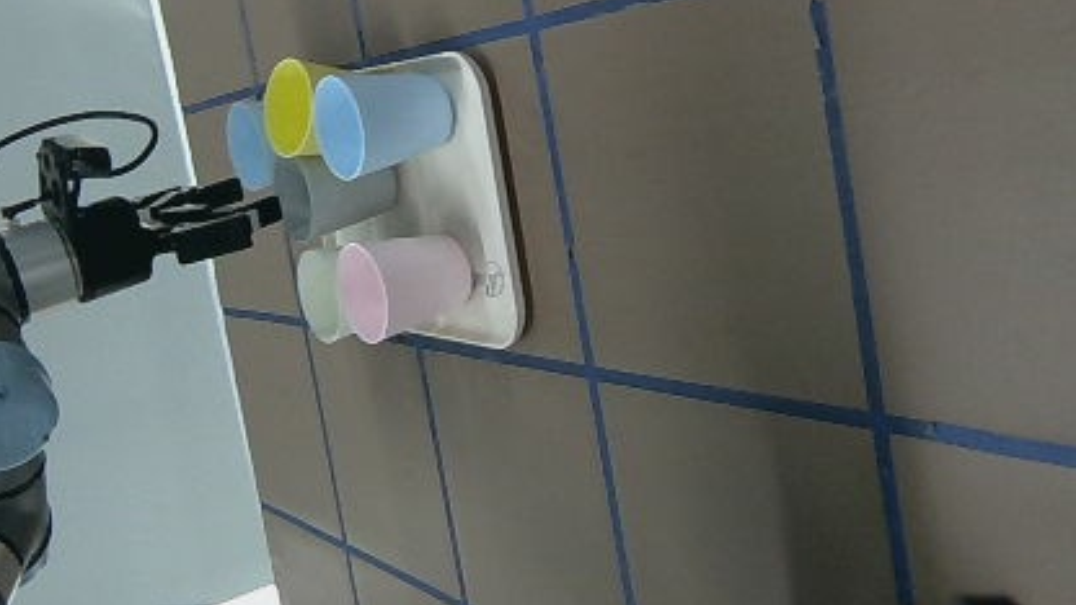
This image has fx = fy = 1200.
Prompt: What does the blue cup located at (381, 120) measure across? Use centimetres. No need to be exact.
Response: 7 cm.

